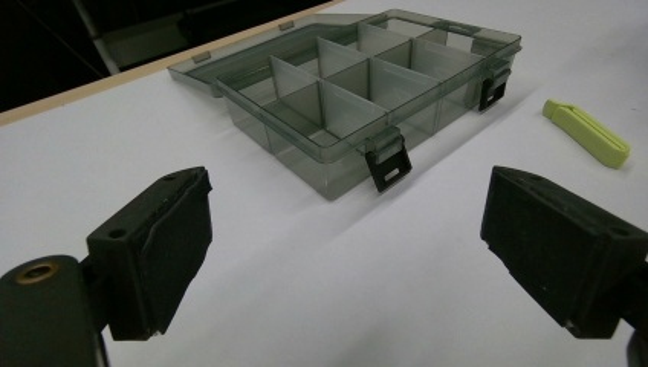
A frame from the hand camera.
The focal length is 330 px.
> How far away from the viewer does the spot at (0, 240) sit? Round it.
8in.
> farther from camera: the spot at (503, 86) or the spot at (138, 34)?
The spot at (138, 34).
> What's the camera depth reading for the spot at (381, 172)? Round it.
8in.
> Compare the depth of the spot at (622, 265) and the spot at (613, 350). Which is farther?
The spot at (613, 350).
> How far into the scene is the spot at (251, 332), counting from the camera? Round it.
6in.
